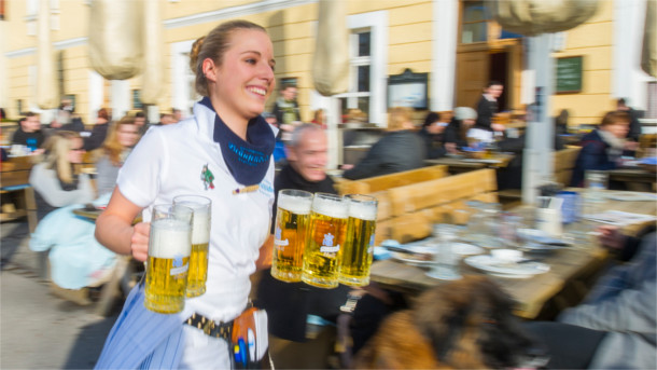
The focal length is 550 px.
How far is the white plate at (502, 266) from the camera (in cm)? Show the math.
Opposite edges: (464, 259), (547, 272)
Real size ≈ 39.1 cm
Size in the image = √((547 − 464)² + (272 − 259)²) = 84 px
Distance = focal length × real size ÷ size in the image = 550 × 39.1 ÷ 84 = 256.0 cm
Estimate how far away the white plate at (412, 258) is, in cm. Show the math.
Opposite edges: (391, 258), (433, 260)
Real size ≈ 20.8 cm
Size in the image = √((433 − 391)² + (260 − 258)²) = 42 px
Distance = focal length × real size ÷ size in the image = 550 × 20.8 ÷ 42 = 272.4 cm
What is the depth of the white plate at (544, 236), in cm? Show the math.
Opposite edges: (518, 229), (566, 242)
Real size ≈ 28.2 cm
Size in the image = √((566 − 518)² + (242 − 229)²) = 50 px
Distance = focal length × real size ÷ size in the image = 550 × 28.2 ÷ 50 = 310.2 cm
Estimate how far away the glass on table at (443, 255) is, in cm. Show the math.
Opposite edges: (443, 223), (443, 280)
Real size ≈ 25.8 cm
Size in the image = 280 − 223 = 57 px
Distance = focal length × real size ÷ size in the image = 550 × 25.8 ÷ 57 = 248.9 cm
